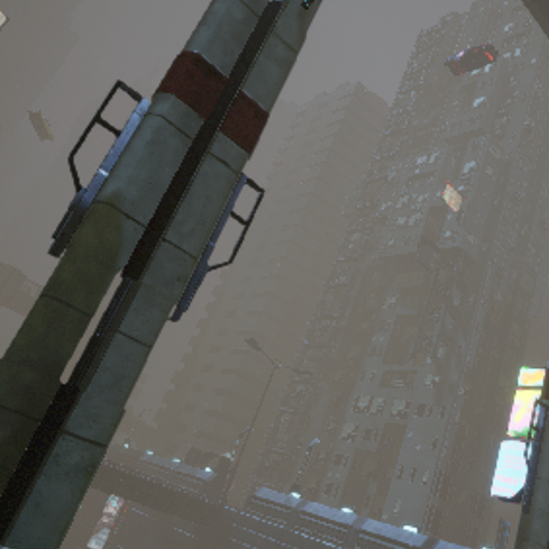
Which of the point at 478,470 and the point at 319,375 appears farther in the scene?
the point at 319,375

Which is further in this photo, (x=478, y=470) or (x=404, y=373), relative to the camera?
(x=404, y=373)

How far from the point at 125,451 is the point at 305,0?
6300 centimetres

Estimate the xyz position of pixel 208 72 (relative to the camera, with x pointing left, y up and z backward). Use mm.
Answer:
(1238, 4062, -12453)

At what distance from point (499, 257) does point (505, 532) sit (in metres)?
28.2

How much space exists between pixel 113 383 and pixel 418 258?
5337 centimetres

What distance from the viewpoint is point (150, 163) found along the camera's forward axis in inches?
458

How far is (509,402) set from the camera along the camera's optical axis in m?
62.1

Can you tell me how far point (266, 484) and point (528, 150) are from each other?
155 ft

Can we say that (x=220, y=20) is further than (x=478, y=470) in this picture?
No

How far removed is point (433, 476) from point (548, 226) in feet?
108

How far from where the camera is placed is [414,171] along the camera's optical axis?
243ft

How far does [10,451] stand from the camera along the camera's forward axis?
1005 cm

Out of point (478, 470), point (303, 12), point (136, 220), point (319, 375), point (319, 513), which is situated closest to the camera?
point (136, 220)

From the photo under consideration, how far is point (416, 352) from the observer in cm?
6034

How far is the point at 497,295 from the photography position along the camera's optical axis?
62362mm

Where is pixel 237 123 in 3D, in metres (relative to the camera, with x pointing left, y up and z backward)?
(0.68, 3.14, -12.78)

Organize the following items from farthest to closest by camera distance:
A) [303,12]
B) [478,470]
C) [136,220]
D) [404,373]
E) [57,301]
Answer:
[404,373], [478,470], [303,12], [136,220], [57,301]

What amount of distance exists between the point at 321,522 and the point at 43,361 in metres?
36.6

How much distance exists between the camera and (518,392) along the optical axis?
2153cm

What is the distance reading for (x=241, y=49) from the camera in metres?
13.0

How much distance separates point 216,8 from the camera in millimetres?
12847

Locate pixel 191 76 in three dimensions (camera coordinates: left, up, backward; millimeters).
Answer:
(1546, 3893, -12212)
